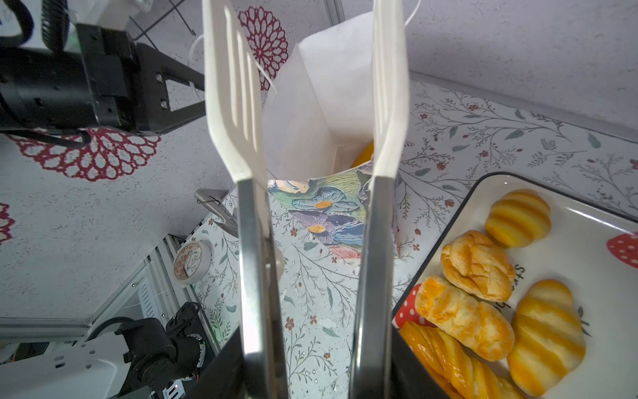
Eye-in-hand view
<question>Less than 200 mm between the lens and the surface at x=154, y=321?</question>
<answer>no</answer>
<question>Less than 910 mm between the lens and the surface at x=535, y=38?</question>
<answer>yes</answer>
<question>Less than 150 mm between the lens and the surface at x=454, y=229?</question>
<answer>no</answer>
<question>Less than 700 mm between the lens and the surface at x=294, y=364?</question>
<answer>yes</answer>
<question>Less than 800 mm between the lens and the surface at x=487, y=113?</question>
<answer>yes</answer>
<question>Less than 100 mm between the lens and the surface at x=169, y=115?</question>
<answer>no</answer>
